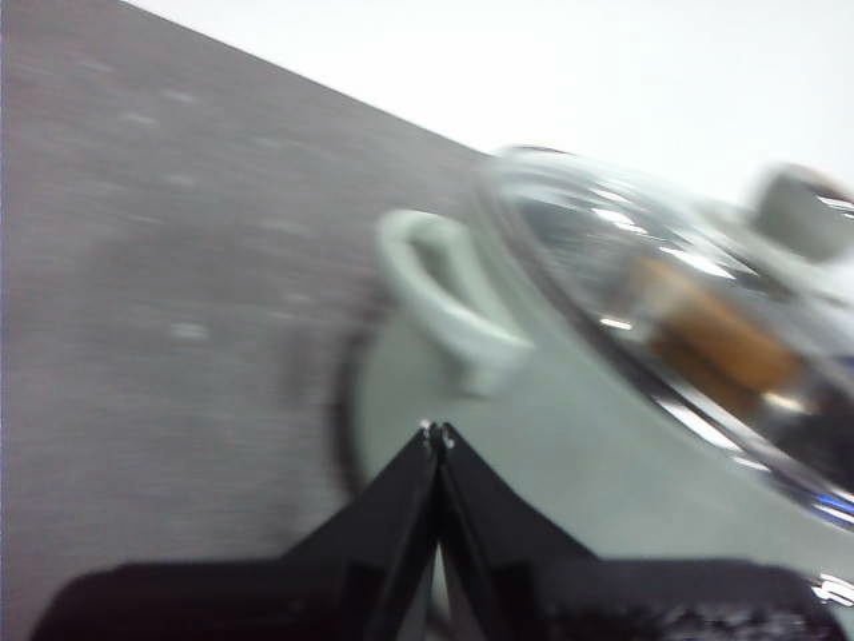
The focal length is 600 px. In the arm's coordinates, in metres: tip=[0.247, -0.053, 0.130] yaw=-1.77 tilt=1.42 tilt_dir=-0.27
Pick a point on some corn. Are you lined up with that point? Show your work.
Corn: pixel (715, 327)
Going straight down, the gripper lands: below the picture
Error right in the picture ≈ 0.104 m
Error up in the picture ≈ 0.092 m
Picture right, in the arm's axes = (cos(yaw), sin(yaw)) = (cos(-1.77), sin(-1.77)) = (-0.198, -0.980)
Picture up, in the arm's axes = (-sin(yaw), cos(yaw)) = (0.980, -0.198)
Move = error right × picture right + error up × picture up = 0.104 × (-0.198, -0.980) + 0.092 × (0.980, -0.198) = (0.070, -0.120) m
Goal = tip + move = (0.247, -0.053) + (0.070, -0.120) = (0.317, -0.173) m
Length of the move = √(0.070² + (-0.120)²) = 0.139 m
Lined up (within 0.02 m)? 0.139 ≥ 0.02, so no
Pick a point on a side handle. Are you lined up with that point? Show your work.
Side handle: pixel (449, 313)
Going straight down, the gripper lands: below the picture
Error right in the picture ≈ 0.003 m
Error up in the picture ≈ 0.056 m
Picture right, in the arm's axes = (cos(yaw), sin(yaw)) = (cos(-1.77), sin(-1.77)) = (-0.198, -0.980)
Picture up, in the arm's axes = (-sin(yaw), cos(yaw)) = (0.980, -0.198)
Move = error right × picture right + error up × picture up = 0.003 × (-0.198, -0.980) + 0.056 × (0.980, -0.198) = (0.054, -0.014) m
Goal = tip + move = (0.247, -0.053) + (0.054, -0.014) = (0.301, -0.067) m
Length of the move = √(0.054² + (-0.014)²) = 0.056 m
Lined up (within 0.02 m)? 0.056 ≥ 0.02, so no
